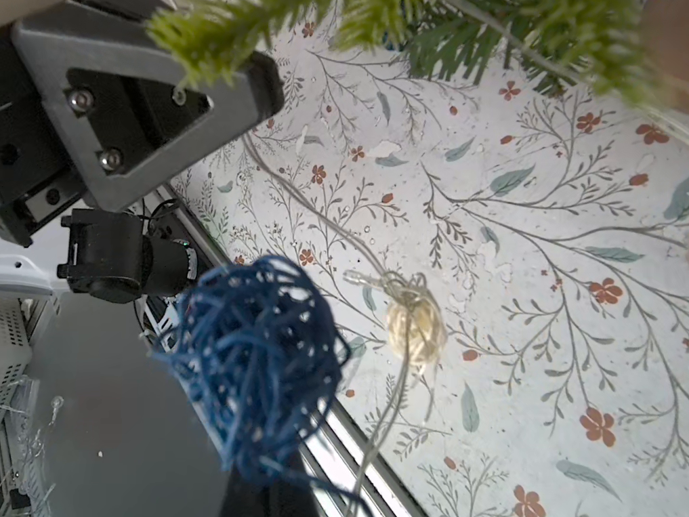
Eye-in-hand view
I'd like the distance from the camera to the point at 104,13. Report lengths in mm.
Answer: 112 millimeters
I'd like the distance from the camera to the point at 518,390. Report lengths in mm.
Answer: 334 millimeters
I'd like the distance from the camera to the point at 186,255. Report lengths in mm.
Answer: 521 millimeters
